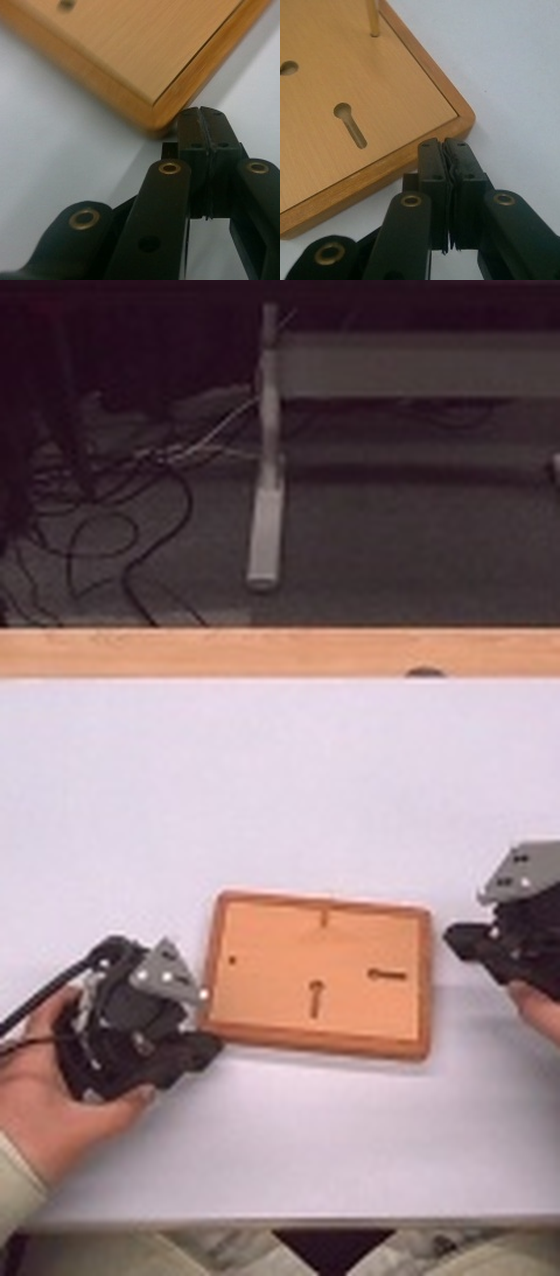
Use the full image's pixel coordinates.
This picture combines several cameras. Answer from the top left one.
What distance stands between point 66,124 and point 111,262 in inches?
3.73

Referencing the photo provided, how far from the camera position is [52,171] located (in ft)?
0.420

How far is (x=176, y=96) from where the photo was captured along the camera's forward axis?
12.4cm

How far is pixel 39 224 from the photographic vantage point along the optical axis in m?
0.123

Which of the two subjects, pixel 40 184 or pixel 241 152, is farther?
pixel 40 184

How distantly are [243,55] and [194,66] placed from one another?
0.033 metres

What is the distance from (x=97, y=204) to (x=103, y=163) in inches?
2.42

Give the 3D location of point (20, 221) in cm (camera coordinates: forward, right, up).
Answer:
(12.3, -5.3, -3.6)

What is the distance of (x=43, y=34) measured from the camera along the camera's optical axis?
130 millimetres

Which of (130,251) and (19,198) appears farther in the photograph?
(19,198)

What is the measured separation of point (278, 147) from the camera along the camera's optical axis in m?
0.124

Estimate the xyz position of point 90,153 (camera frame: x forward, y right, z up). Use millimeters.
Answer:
(130, -24, -7)

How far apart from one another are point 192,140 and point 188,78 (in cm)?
5.1

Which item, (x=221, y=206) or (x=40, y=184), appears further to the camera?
(x=40, y=184)

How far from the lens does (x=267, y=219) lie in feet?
0.178

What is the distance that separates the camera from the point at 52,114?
0.135 meters

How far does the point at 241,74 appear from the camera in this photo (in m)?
0.134

